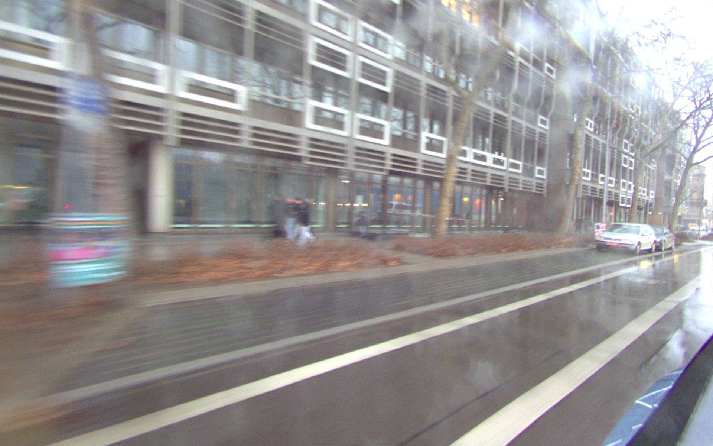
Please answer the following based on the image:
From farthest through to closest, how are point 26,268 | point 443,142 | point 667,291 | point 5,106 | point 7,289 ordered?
point 443,142, point 5,106, point 667,291, point 26,268, point 7,289

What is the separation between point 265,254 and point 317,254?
1359 millimetres

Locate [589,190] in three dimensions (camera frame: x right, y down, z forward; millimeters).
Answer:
(21746, -2531, 33783)

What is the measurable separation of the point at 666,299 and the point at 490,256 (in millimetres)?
5717

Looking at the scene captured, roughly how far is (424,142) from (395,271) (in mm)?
12484

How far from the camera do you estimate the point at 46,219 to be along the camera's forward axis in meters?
13.0

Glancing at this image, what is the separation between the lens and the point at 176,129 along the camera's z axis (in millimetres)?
11657

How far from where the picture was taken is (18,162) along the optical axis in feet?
52.5

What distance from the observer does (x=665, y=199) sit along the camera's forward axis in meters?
59.9

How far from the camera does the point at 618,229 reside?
64.1 ft

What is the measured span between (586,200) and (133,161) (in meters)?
35.8

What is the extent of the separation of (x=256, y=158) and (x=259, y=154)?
0.66m

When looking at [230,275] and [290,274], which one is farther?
[290,274]

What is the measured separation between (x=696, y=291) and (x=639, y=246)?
35.7 feet

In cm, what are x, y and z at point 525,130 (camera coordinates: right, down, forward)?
(1314, -641, 2786)

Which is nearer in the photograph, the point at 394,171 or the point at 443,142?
the point at 394,171

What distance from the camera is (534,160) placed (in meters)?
31.9

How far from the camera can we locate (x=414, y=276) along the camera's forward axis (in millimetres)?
8877

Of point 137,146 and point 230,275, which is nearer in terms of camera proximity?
point 230,275

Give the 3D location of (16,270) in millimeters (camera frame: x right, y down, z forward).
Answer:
(-5504, 819, 6047)

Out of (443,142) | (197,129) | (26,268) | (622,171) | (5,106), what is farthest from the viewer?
(622,171)

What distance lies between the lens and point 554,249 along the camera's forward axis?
15.8 metres

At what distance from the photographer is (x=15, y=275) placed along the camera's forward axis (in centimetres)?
611
